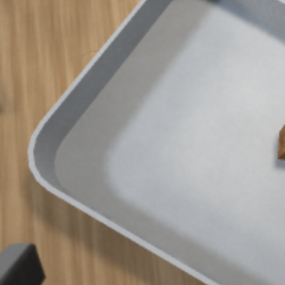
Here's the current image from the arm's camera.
is pixel (x=165, y=65) further away than 370 mm from cam
Write 1 for yes and 0 for no. 0
For this image, determine the depth of pixel (x=165, y=159). Give it in millimetres. No need to be exact. 276 mm
Need depth of pixel (x=158, y=188) from the camera. Give it in millimetres. No need to be exact. 272 mm
how far away is pixel (x=16, y=80) from pixel (x=165, y=65)
Give it in millimetres. No need to be exact. 101 mm
Q: distance between pixel (x=186, y=129) and pixel (x=158, y=188) (millimetres)? No need to be exact. 44 mm
Pixel (x=16, y=80): more than 600 mm from the lens or not? Write 1 for yes and 0 for no. 0
How far from the camera would you say pixel (x=186, y=129) is (millimetres)? No need to be exact. 279 mm
